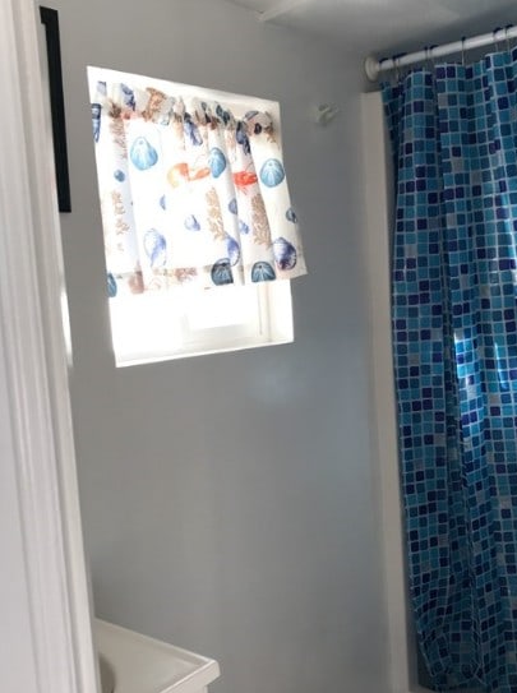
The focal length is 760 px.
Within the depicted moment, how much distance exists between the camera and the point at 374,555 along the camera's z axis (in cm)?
253

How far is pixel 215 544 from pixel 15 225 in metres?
1.54

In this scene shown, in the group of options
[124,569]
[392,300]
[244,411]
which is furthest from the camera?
[392,300]

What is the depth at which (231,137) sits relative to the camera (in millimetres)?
2035

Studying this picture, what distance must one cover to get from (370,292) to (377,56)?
0.77 metres

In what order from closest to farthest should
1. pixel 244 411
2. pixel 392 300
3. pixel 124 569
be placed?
pixel 124 569
pixel 244 411
pixel 392 300

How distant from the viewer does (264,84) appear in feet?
7.06

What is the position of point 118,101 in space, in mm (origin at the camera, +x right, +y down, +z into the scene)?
(-326, -568, 1805)

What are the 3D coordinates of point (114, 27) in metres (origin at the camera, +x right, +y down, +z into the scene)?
(-0.33, -0.73, 1.78)

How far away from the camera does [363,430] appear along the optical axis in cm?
250

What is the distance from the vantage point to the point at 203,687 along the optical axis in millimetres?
1318

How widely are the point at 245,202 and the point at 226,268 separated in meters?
0.20

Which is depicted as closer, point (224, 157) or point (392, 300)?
point (224, 157)

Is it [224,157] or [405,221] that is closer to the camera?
[224,157]

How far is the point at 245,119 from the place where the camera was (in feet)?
6.85

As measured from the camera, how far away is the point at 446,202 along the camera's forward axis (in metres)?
2.38

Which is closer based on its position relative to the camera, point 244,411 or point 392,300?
point 244,411

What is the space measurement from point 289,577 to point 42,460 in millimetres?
1736

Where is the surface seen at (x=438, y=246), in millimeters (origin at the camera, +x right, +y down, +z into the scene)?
(573, -316, 2424)

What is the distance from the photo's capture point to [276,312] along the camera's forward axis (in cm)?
225

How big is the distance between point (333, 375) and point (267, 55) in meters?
0.95

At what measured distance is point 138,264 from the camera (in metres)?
1.84

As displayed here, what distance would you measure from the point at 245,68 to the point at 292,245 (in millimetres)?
491
